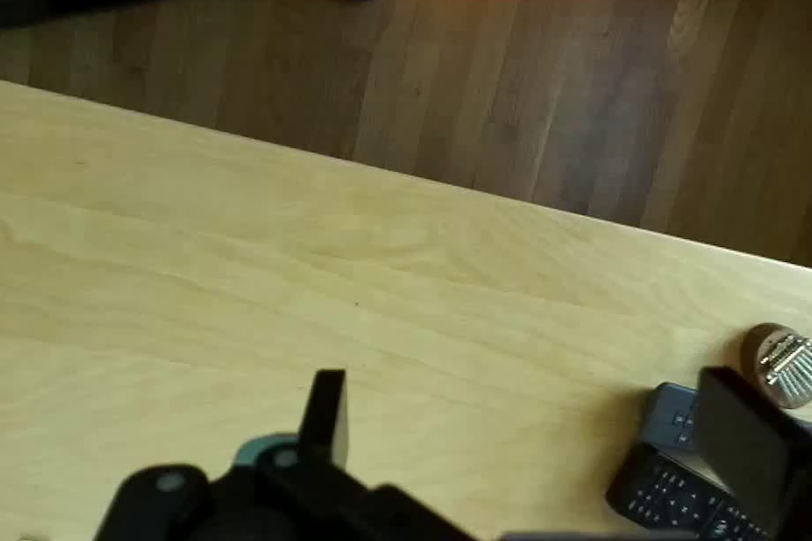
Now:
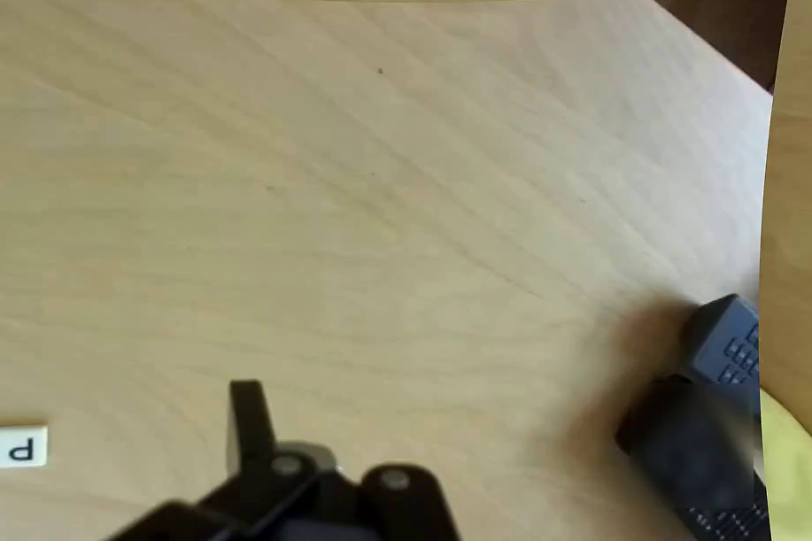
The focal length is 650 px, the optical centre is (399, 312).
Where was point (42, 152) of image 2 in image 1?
out of view
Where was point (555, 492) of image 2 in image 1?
out of view
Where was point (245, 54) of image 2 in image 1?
[37, 364]
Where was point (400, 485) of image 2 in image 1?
on the gripper
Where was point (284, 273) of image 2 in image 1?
[92, 486]
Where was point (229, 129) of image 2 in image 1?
[36, 407]
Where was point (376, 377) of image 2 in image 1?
hidden
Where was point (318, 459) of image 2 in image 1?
on the gripper
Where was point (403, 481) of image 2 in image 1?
on the gripper
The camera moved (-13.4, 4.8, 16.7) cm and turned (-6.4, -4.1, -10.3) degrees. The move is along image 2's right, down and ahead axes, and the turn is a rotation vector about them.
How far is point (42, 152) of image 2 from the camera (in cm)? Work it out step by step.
Match in image 1: out of view, so can't triangulate
Depth ≈ 26.2 cm
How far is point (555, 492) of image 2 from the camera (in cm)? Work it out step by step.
Match in image 1: out of view, so can't triangulate
Depth ≈ 33.5 cm
